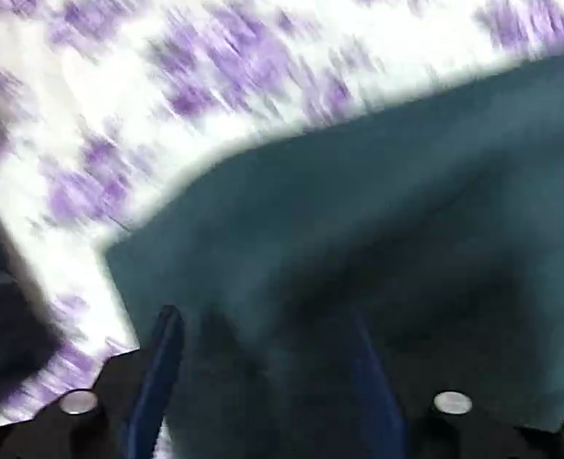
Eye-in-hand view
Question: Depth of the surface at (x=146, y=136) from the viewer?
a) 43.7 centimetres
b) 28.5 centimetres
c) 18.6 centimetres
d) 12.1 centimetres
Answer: c

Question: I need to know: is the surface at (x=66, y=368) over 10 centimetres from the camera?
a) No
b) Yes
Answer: b

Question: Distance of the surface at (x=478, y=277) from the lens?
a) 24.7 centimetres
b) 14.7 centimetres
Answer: b

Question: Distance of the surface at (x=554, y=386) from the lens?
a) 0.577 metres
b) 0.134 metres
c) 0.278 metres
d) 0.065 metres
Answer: b

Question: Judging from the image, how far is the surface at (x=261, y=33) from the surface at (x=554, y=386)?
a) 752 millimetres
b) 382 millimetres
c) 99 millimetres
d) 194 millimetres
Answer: d

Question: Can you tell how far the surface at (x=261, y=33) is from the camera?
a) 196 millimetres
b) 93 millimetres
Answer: a

